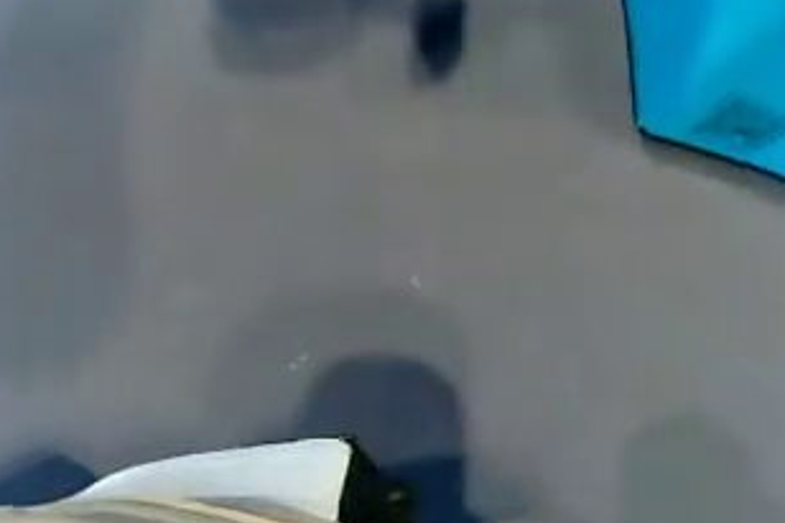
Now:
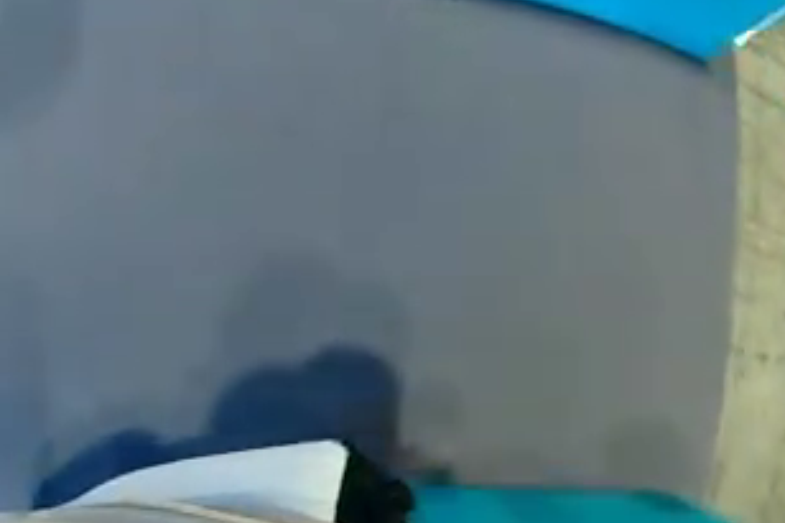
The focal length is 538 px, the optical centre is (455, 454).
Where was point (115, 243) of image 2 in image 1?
out of view
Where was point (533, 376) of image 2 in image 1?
out of view
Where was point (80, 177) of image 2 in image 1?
hidden
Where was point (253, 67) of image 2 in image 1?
[489, 324]
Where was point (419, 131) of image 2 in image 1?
[732, 439]
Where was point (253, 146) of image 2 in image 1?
[511, 480]
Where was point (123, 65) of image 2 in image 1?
[233, 293]
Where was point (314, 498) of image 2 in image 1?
moved
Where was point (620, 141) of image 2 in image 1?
out of view
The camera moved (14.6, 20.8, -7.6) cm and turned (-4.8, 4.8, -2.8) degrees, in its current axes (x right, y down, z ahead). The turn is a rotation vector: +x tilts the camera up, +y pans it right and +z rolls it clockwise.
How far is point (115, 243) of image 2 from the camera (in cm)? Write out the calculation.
Same point in image 1: out of view, so can't triangulate
Estimated depth ~ 30.7 cm
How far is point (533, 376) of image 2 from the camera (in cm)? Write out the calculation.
Same point in image 1: out of view, so can't triangulate
Estimated depth ~ 39.1 cm
